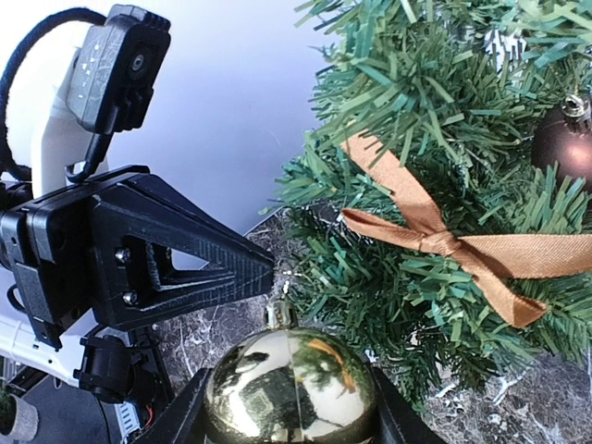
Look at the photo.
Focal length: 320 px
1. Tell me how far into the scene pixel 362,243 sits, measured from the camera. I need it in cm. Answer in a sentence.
The distance from the camera to pixel 362,243 is 13.1cm.
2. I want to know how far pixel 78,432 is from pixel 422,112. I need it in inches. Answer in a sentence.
The estimated distance from pixel 422,112 to pixel 78,432 is 27.2in.
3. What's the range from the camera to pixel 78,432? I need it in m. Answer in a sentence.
In this image, the depth of pixel 78,432 is roughly 0.412m.
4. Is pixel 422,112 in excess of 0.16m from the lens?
no
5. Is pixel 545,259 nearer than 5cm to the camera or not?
no
